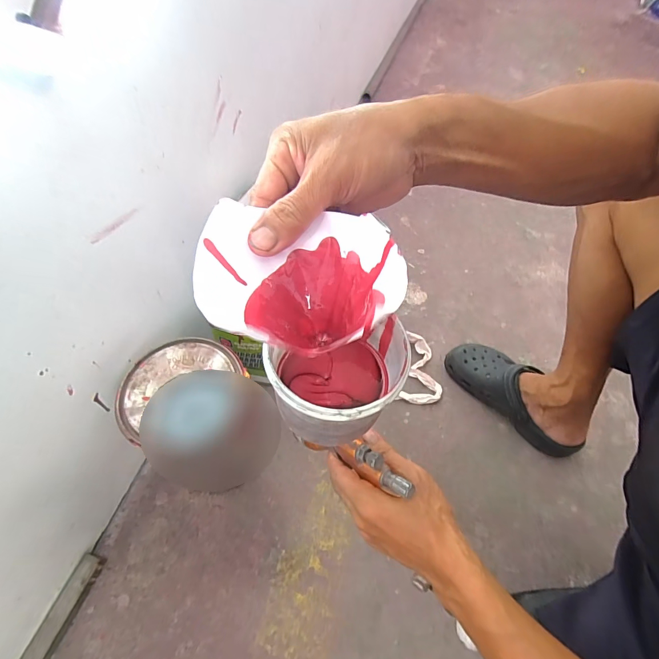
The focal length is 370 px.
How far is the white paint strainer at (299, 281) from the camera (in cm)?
23.4
